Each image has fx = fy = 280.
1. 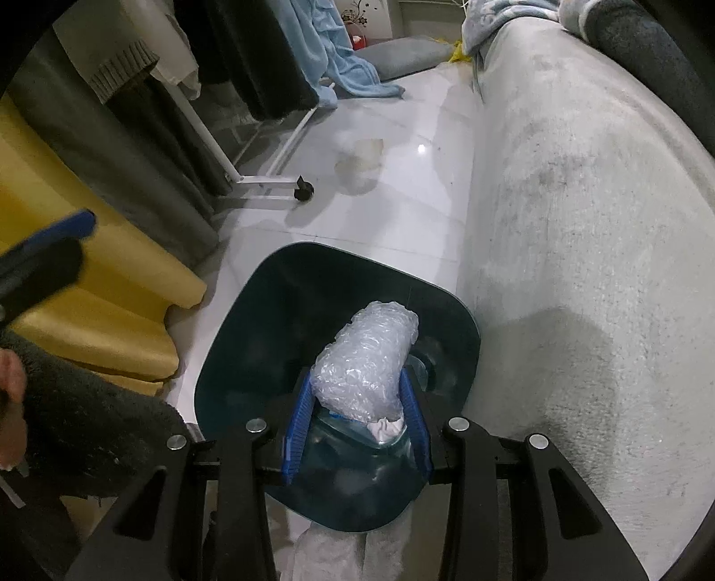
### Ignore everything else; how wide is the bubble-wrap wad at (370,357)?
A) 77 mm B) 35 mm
B) 35 mm

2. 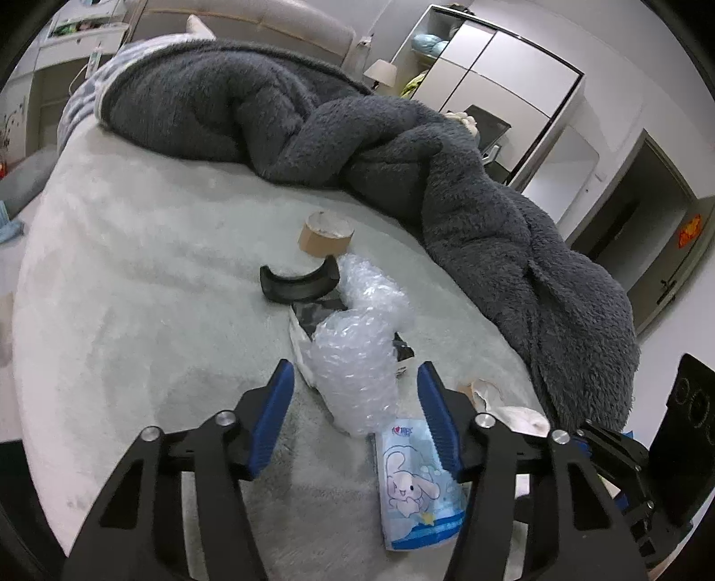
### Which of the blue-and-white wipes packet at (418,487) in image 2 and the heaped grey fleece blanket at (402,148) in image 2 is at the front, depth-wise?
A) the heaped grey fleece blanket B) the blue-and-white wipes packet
B) the blue-and-white wipes packet

